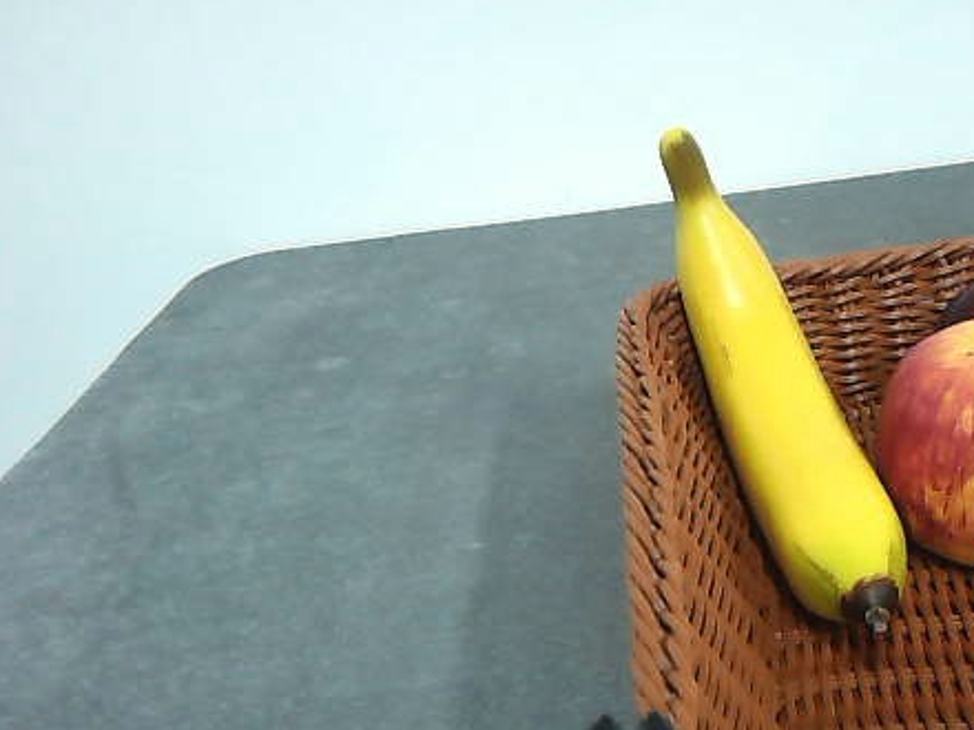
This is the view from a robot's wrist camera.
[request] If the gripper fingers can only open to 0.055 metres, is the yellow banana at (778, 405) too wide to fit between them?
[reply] Nope.
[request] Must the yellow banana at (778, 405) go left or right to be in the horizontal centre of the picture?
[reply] Left.
